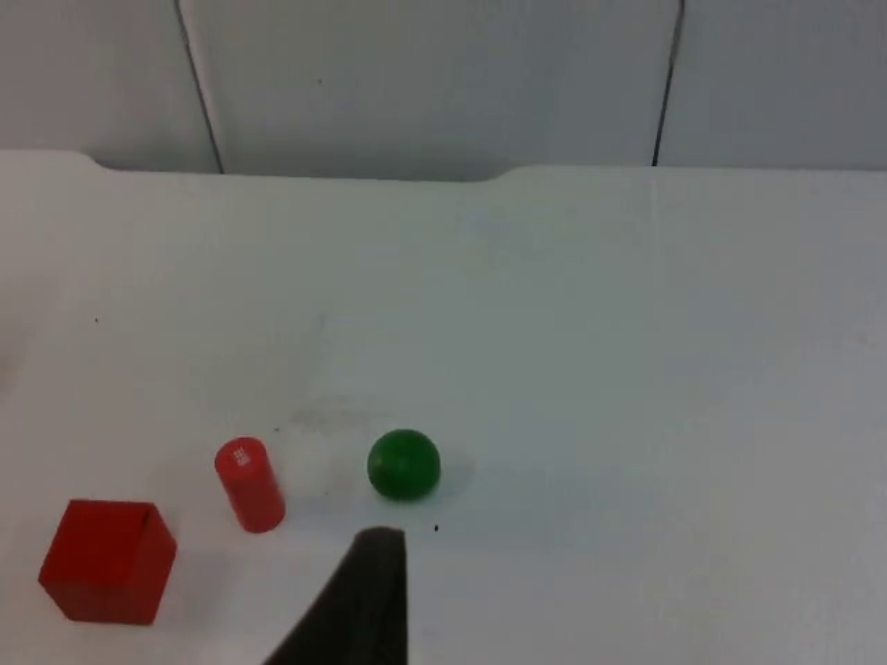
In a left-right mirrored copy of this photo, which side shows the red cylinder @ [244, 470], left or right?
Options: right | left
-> right
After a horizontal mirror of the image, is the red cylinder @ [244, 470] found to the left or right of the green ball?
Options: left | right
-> right
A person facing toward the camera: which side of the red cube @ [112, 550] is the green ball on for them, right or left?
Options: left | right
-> left
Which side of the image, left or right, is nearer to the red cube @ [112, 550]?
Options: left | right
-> left
